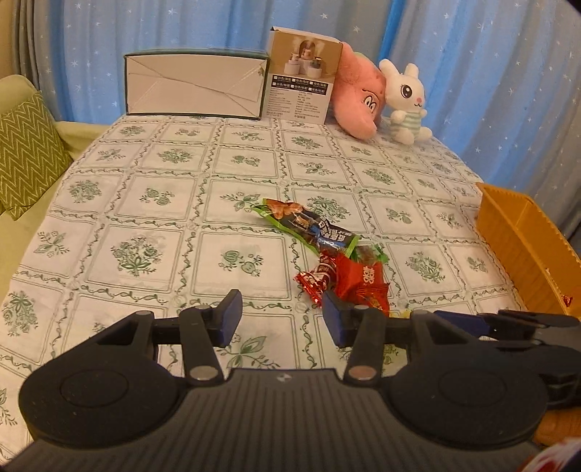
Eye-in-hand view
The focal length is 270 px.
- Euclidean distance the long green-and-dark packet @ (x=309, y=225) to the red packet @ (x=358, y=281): 7.8 cm
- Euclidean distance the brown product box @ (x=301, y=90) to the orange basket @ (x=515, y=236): 44.5 cm
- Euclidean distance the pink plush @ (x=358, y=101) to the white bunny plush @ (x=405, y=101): 10.4 cm
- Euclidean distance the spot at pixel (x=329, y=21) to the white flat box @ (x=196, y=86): 45.6 cm
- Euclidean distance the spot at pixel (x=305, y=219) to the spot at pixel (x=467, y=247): 24.4 cm
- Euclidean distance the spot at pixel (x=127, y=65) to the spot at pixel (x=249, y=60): 23.0 cm
